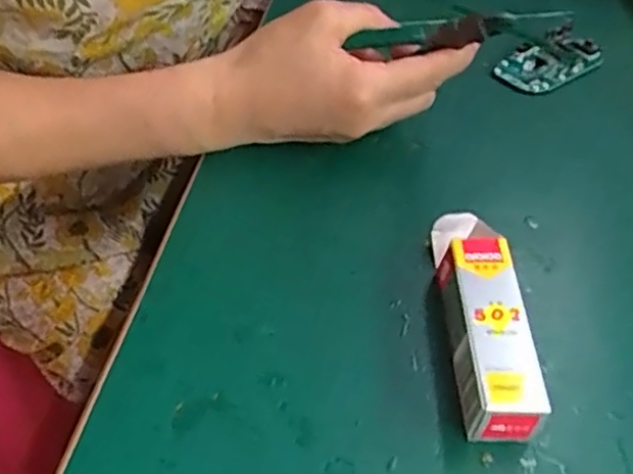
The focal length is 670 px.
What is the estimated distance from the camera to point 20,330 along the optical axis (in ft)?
1.878

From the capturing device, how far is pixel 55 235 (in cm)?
56.6

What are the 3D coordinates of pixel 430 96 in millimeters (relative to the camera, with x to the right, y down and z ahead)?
(66, -82, 389)

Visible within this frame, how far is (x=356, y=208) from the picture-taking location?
1.300ft

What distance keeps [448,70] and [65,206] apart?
347 millimetres

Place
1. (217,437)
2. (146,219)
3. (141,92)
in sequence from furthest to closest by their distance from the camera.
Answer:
(146,219), (141,92), (217,437)

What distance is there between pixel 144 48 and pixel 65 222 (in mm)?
190

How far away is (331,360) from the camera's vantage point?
311mm

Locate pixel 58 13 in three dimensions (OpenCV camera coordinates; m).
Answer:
(-0.147, -0.127, 0.383)

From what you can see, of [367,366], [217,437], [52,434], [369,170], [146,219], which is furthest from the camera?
[52,434]

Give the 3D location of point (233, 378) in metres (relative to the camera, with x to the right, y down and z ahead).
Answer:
(-0.037, 0.063, 0.296)

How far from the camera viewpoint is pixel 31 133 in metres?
0.377

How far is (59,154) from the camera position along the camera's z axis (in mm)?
387

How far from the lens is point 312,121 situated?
37.6 centimetres

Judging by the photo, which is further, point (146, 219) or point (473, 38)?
point (146, 219)

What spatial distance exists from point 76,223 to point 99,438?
34.9cm

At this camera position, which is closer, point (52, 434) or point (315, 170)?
point (315, 170)

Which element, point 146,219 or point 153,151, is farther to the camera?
point 146,219

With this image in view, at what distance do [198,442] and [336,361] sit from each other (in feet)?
0.239

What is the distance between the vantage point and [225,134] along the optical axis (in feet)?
1.287

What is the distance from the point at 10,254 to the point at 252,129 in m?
0.265

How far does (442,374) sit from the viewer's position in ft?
0.997

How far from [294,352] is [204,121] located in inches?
5.71
